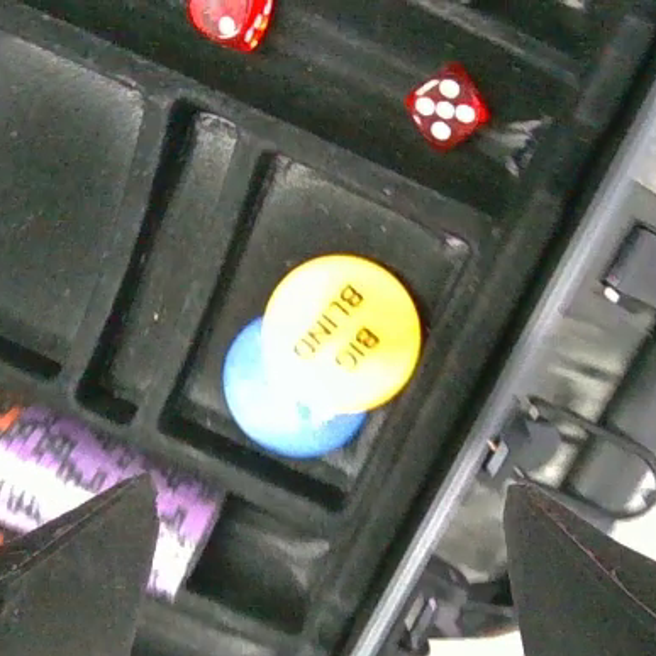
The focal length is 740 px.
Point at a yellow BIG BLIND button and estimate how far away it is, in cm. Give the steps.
Pixel: (339, 317)
Edge pixels: (263, 334), (421, 334)
Size in pixels = 421 − 263 = 158 px
True size ≈ 4.8 cm
Depth = focal length × true size / size in pixels = 740 × 4.8 / 158 = 22.5 cm
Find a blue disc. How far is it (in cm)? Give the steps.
Pixel: (275, 419)
Edge pixels: (227, 354), (334, 450)
Size in pixels = √((334 − 227)² + (450 − 354)²) = 144 px
True size ≈ 4.6 cm
Depth = focal length × true size / size in pixels = 740 × 4.6 / 144 = 23.6 cm
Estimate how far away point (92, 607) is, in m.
0.113
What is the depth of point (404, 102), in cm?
21.0
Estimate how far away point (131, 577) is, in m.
0.133
